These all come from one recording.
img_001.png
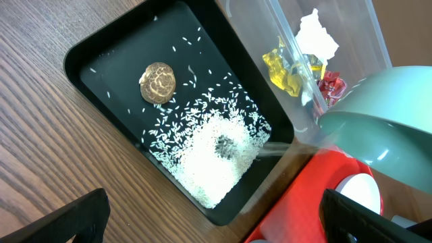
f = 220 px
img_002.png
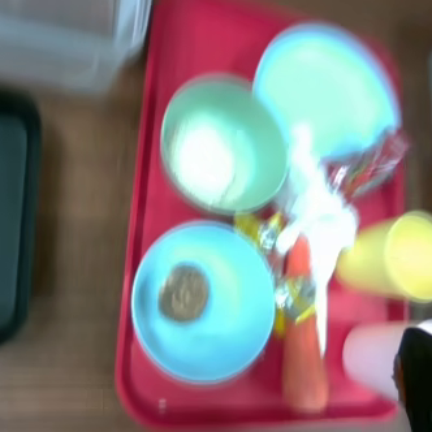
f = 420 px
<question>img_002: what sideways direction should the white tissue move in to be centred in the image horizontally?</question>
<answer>left</answer>
